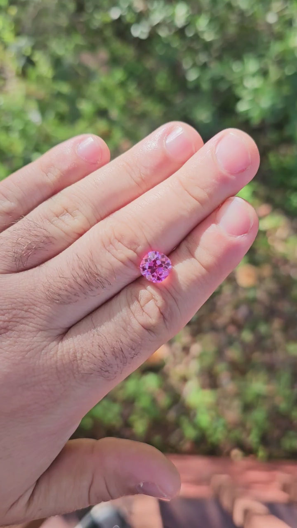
1. Could you tell me the width of the pink gemstone at (155, 267)? No need to be exact. Reply in plain English.
From the image, the width of the pink gemstone at (155, 267) is estimated at 0.01m.
